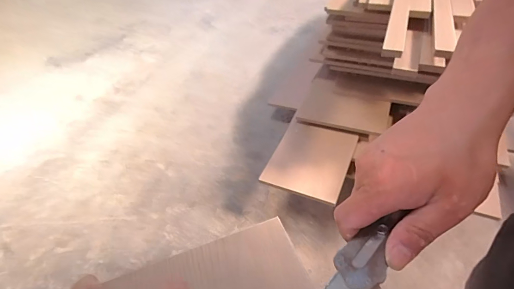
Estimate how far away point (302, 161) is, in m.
1.151
